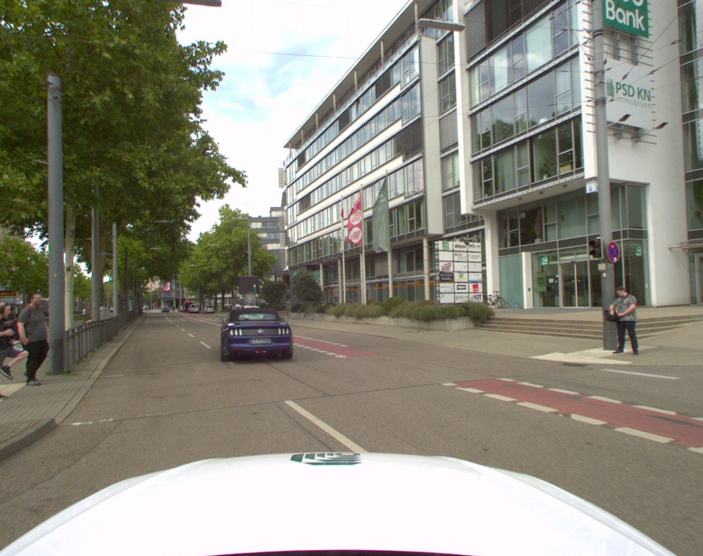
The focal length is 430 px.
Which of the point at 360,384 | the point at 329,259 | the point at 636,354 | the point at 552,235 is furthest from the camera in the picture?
the point at 329,259

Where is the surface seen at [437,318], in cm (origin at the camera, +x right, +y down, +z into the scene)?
(391, 189, 2020)

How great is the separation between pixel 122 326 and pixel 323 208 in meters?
32.0

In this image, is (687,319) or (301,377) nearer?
(301,377)

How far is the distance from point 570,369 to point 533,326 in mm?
7849

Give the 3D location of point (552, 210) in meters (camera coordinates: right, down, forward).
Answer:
(12.01, -4.00, 26.96)

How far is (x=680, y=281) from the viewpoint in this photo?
23.9 m

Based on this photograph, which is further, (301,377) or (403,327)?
(403,327)

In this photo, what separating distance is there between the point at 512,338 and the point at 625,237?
11.5 meters

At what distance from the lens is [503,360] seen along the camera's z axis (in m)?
11.2

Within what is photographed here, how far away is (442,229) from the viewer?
116ft

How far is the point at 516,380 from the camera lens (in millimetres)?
8157

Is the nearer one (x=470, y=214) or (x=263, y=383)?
(x=263, y=383)

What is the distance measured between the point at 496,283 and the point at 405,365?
71.0 feet

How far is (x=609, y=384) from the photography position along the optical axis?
26.1 ft

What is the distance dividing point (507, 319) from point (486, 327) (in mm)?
968

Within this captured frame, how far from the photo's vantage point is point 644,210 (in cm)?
2355

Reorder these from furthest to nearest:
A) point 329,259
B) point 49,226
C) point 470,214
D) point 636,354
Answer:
point 329,259, point 470,214, point 636,354, point 49,226

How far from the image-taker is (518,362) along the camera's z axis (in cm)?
1088

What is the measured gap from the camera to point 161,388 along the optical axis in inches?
302

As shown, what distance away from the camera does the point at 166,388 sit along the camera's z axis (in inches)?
296

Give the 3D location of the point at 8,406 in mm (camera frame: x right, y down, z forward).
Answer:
(-5483, 2023, 6337)

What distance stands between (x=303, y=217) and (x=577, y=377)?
5348 cm
